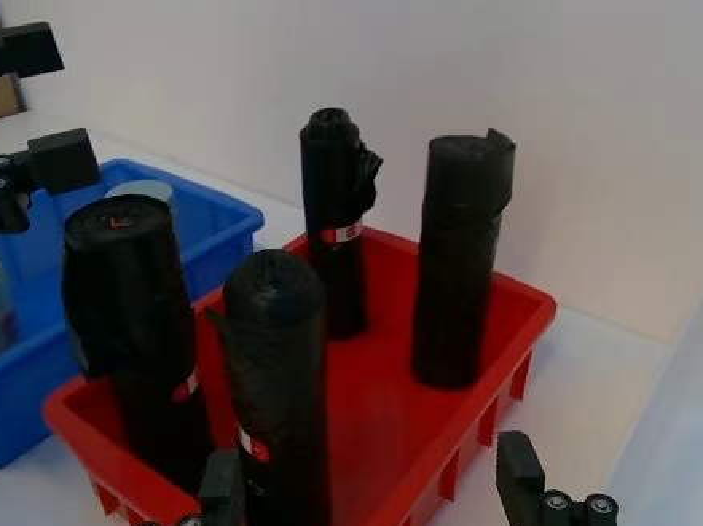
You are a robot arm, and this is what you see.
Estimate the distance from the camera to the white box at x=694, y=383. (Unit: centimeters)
Approximately 38 cm
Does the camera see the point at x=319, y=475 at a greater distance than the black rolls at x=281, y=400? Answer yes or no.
Yes
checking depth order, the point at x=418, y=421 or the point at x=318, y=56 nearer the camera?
The point at x=418, y=421
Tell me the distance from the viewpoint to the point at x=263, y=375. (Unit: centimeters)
Approximately 23 cm
